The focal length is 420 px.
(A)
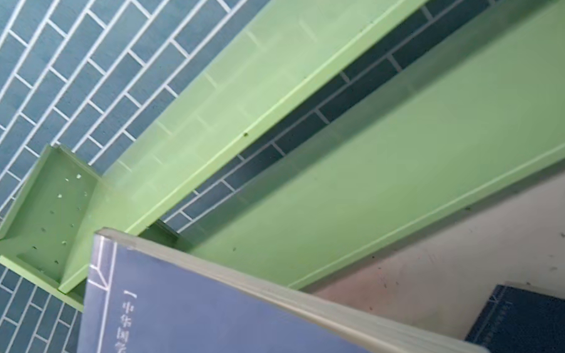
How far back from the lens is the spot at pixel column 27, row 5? Roughly 630 millimetres from the viewpoint.
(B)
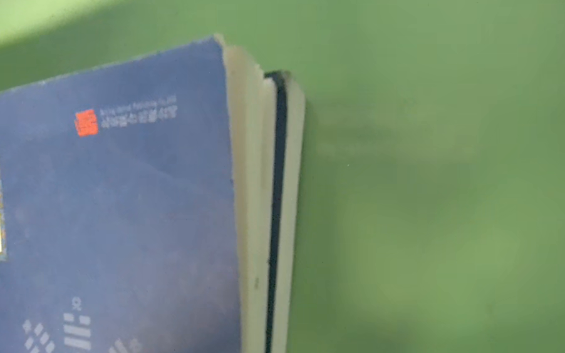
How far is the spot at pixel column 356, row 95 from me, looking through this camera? It's 127 millimetres away.
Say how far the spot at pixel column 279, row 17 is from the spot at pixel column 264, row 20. 5 millimetres or so.
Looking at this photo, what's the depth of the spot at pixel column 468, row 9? I'd estimate 124 millimetres.
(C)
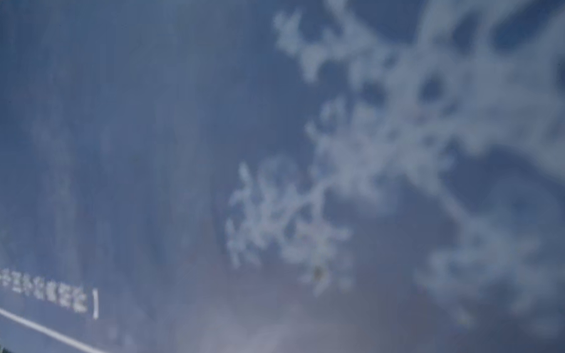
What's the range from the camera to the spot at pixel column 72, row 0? 72 millimetres or so.
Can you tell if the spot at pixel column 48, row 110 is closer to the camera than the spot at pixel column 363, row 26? no
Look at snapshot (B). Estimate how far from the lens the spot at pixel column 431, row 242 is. The spot at pixel column 431, row 242 sits about 112 millimetres away.
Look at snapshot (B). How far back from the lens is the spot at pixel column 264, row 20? It's 141 millimetres away.
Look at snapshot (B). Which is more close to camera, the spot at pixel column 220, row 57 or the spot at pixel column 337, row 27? The spot at pixel column 220, row 57 sits closer.
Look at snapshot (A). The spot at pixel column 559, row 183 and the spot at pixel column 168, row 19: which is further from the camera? I'd go with the spot at pixel column 168, row 19.
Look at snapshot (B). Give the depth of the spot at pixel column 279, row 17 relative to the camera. Around 140 millimetres.
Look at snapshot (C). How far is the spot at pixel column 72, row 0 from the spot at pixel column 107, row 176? Roughly 30 millimetres.
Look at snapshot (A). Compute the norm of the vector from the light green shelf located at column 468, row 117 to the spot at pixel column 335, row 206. approx 126 millimetres
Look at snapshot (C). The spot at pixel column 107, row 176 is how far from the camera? It's 68 millimetres away.
